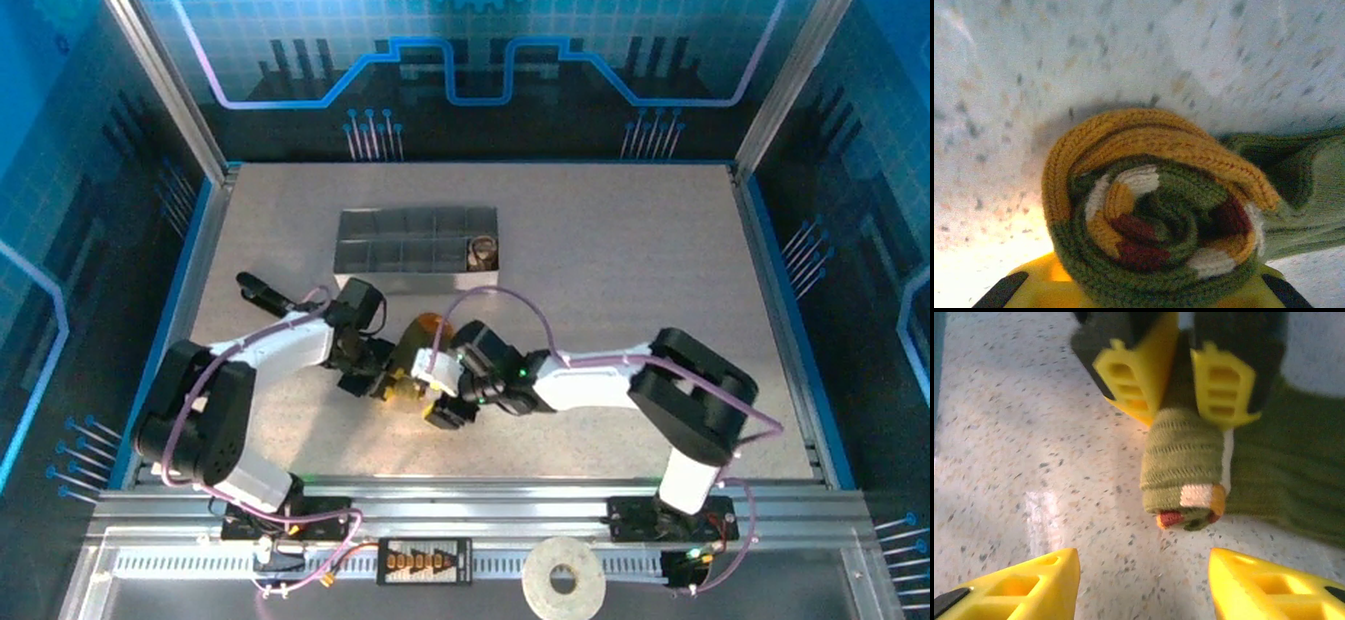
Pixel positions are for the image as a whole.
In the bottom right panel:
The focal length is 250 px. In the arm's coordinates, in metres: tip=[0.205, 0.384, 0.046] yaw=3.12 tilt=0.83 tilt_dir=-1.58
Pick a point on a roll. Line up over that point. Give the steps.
Roll: at (1185, 466)
Spot straight below the gripper: (1145, 562)
Offset right in the picture ~ 0.017 m
Offset up in the picture ~ 0.037 m
Picture right, in the arm's axes = (cos(yaw), sin(yaw)) = (cos(3.12), sin(3.12)) = (-1.000, 0.022)
Picture up, in the arm's axes = (-sin(yaw), cos(yaw)) = (-0.022, -1.000)
Move = offset right * picture right + offset up * picture up = 0.017 * (-1.000, 0.022) + 0.037 * (-0.022, -1.000) = (-0.018, -0.037) m
New position = tip + move = (0.205, 0.384) + (-0.018, -0.037) = (0.187, 0.347) m
Distance to move = sqrt((-0.018)**2 + (-0.037)**2) = 0.041 m
Lined up to begin with (within 0.02 m)? 0.041 >= 0.02, so no
